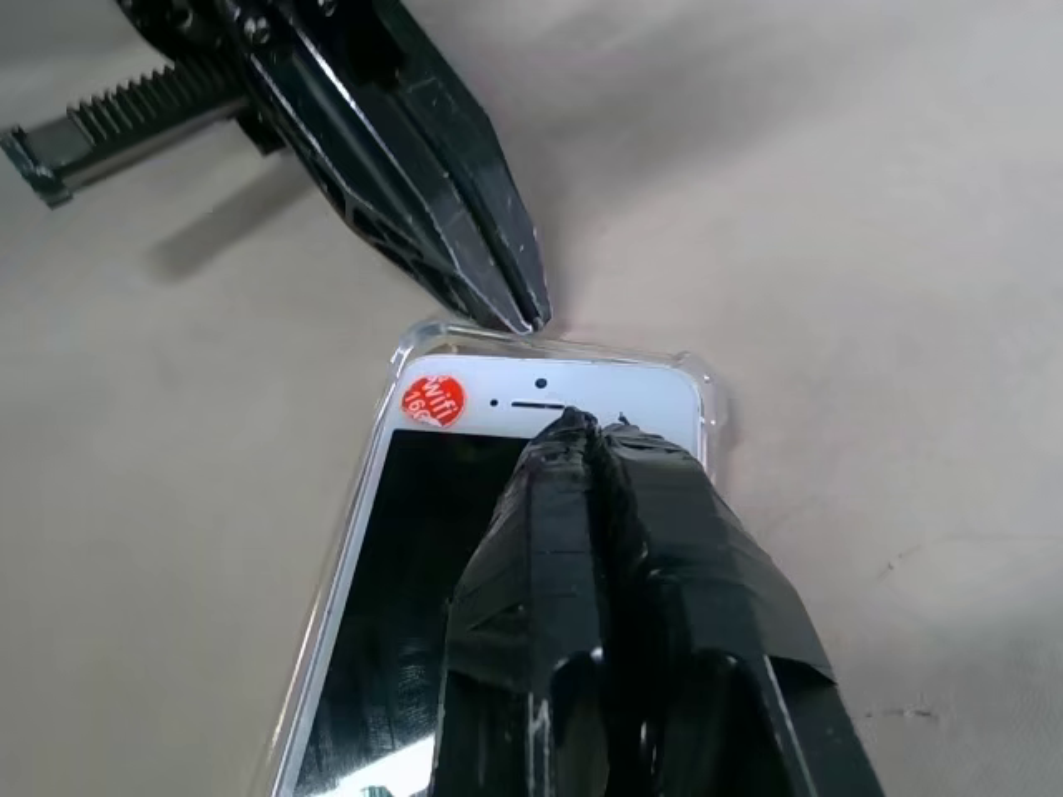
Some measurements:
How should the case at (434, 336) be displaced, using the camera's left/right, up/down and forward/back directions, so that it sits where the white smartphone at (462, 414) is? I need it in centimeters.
right by 0.7 centimetres, then down by 1.4 centimetres, then back by 1.3 centimetres
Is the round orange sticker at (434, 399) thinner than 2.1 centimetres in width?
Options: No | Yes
Yes
